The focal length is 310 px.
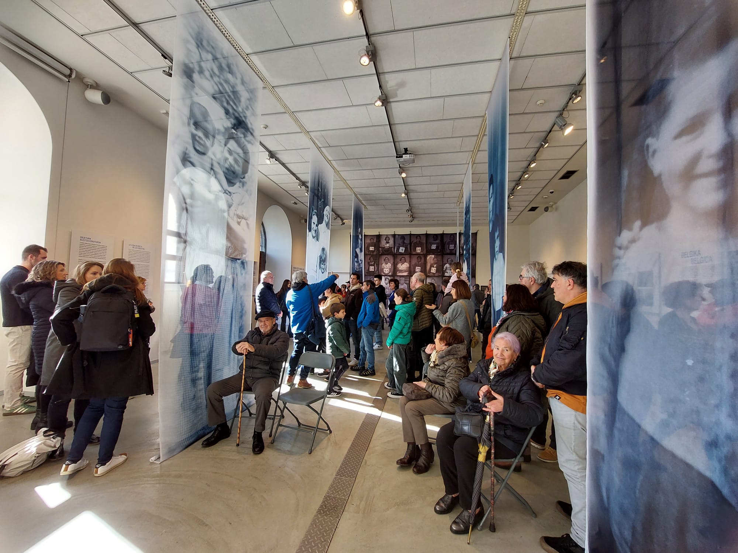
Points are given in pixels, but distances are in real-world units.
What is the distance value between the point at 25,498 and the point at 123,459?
0.54 metres

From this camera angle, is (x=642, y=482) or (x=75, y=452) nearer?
(x=642, y=482)

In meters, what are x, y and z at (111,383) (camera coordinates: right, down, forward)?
(-1.98, 0.83, 2.36)

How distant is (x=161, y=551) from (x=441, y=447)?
1.76 meters

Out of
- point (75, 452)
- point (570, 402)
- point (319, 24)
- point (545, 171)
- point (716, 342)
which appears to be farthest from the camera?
point (545, 171)

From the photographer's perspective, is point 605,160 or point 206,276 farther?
point 206,276

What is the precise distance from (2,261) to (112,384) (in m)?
3.09

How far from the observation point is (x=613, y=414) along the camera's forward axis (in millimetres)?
1134

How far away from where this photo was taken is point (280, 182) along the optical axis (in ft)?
26.6

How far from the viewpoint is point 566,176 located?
7.31 m

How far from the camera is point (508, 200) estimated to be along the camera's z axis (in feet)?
31.1

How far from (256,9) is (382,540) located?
4513mm

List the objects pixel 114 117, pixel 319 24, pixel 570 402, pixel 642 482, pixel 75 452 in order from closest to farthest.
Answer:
pixel 642 482 → pixel 570 402 → pixel 75 452 → pixel 319 24 → pixel 114 117

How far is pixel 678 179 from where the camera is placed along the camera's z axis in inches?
34.2

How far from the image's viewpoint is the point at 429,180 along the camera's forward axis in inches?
300

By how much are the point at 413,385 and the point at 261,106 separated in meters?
4.42

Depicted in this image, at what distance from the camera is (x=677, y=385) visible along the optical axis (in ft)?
2.88

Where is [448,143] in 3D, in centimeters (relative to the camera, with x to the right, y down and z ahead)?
(148, -247, 569)

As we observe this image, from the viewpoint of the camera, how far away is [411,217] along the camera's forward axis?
11.4m

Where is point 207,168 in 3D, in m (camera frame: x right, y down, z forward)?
(-1.51, -1.01, 2.86)

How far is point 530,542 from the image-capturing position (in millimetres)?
1856

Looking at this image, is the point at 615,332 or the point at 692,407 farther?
the point at 615,332

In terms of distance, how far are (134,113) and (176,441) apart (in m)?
5.13
